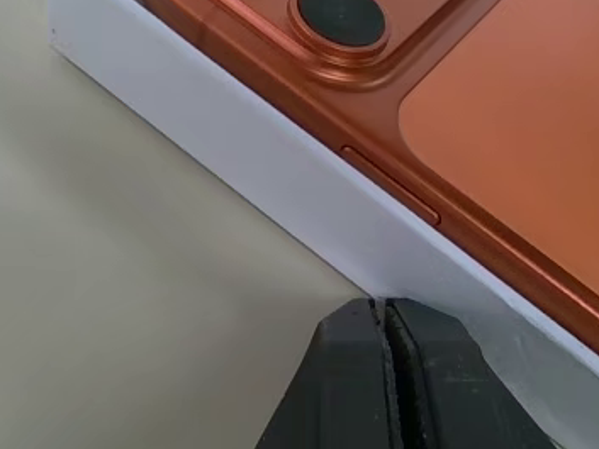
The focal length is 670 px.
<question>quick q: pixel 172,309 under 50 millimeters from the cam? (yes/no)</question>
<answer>No</answer>
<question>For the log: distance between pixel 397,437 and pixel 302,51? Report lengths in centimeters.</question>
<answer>Around 5.6 centimeters</answer>
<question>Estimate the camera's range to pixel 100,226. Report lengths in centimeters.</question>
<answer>Around 9.9 centimeters</answer>
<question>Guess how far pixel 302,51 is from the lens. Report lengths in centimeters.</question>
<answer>Around 9.5 centimeters</answer>
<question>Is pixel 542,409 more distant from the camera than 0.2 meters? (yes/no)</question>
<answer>No</answer>
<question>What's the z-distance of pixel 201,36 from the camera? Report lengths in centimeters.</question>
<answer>Around 9.6 centimeters</answer>
